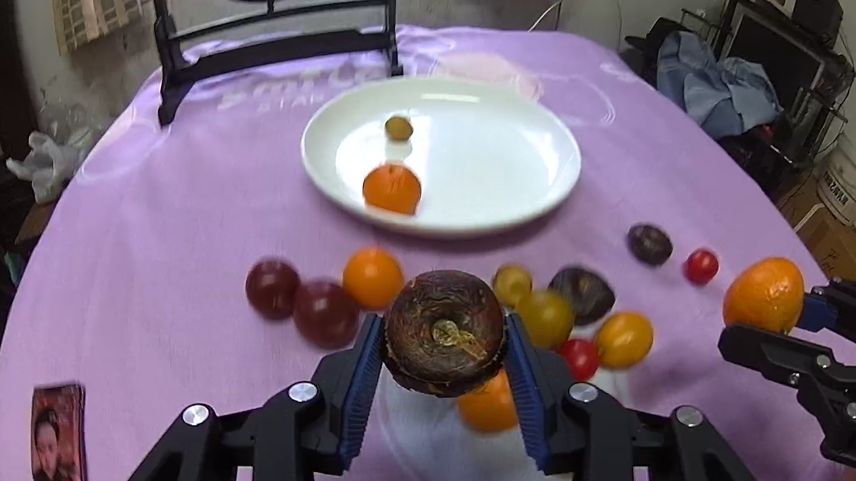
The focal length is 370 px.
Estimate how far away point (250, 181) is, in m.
0.31
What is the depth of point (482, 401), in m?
0.17
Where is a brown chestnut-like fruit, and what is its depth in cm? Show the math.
Pixel: (445, 318)
Edge pixels: (442, 396), (446, 270)
Apparent size = √((446 − 442)² + (396 − 270)²) = 126 px
Real size ≈ 4.0 cm
Depth = focal length × real size ÷ apparent size = 370 × 4.0 ÷ 126 = 11.7 cm
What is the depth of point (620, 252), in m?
0.28
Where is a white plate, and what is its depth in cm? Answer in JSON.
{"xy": [494, 160], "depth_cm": 34.3}
